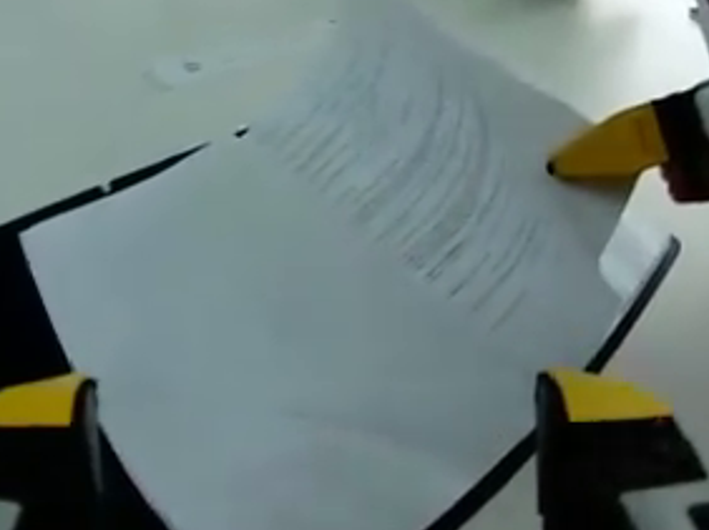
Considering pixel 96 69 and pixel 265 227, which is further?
pixel 96 69

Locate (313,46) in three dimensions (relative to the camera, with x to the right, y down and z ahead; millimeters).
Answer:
(-45, -238, 545)

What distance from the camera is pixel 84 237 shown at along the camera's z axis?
0.320 metres

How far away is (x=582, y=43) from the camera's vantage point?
24.59 inches

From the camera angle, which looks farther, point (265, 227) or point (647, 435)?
point (265, 227)

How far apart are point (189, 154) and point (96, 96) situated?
0.471ft

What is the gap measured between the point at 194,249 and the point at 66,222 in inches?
3.89

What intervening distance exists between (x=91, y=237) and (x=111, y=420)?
136 mm

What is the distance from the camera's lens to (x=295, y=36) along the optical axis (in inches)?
21.98

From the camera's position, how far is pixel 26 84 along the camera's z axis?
1.482 feet

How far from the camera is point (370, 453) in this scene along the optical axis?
0.243 meters

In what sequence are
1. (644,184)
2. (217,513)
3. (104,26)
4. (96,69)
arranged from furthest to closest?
(104,26), (96,69), (644,184), (217,513)

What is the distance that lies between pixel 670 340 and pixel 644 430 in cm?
26.4

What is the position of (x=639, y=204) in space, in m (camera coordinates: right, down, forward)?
(0.237, -0.038, 0.394)

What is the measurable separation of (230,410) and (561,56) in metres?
0.562

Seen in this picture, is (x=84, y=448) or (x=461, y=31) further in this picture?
(x=461, y=31)

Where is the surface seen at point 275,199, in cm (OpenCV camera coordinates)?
(-5.4, -4.4, 35.5)

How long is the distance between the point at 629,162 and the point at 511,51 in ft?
1.470

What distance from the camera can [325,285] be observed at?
31.0cm

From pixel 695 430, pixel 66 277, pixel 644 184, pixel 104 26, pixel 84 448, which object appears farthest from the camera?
pixel 104 26

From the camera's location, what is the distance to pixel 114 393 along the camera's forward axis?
0.250m

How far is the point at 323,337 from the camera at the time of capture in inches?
11.24

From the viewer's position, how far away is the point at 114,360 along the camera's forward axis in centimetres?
26.4
